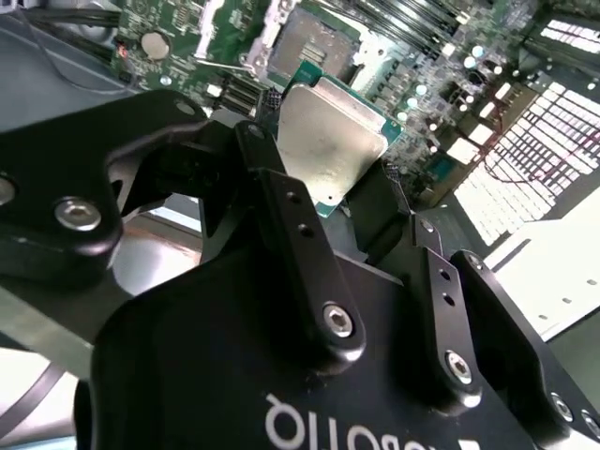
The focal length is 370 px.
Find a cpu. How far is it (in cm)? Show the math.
Position in the image: (328, 141)
Endpoints: (280, 103), (363, 173)
Apparent size = √((363 - 280)² + (173 - 103)²) = 109 px
Physical size ≈ 4.4 cm
Distance = focal length · physical size / apparent size = 370 · 4.4 / 109 = 14.9 cm
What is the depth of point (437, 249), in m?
0.120
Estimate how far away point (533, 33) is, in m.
0.293
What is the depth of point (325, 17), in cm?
28.5
